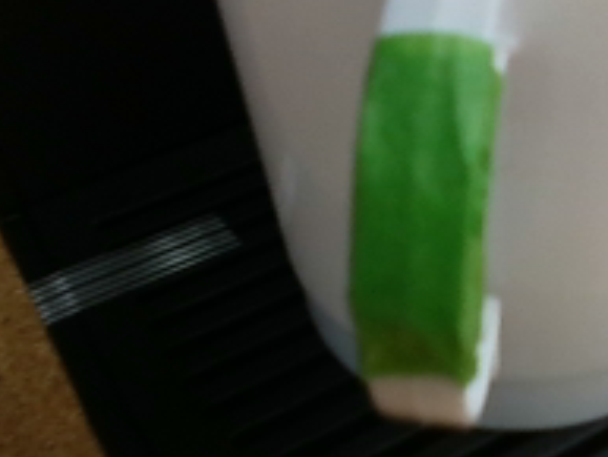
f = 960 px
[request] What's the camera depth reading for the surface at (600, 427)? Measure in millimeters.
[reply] The surface at (600, 427) sits 124 millimeters from the camera.
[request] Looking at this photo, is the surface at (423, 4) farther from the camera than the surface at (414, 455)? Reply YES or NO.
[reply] NO
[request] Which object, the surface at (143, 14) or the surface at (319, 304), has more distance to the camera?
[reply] Measured from the camera, the farther of the surface at (143, 14) and the surface at (319, 304) is the surface at (143, 14).
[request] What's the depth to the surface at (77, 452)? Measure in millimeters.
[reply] Along the camera's viewing axis, the surface at (77, 452) is 169 millimeters out.
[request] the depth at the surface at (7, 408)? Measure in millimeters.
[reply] Measured from the camera, the surface at (7, 408) is 178 millimeters away.
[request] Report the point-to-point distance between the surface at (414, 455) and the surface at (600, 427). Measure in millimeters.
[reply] A straight line from the surface at (414, 455) to the surface at (600, 427) would be 25 millimeters long.
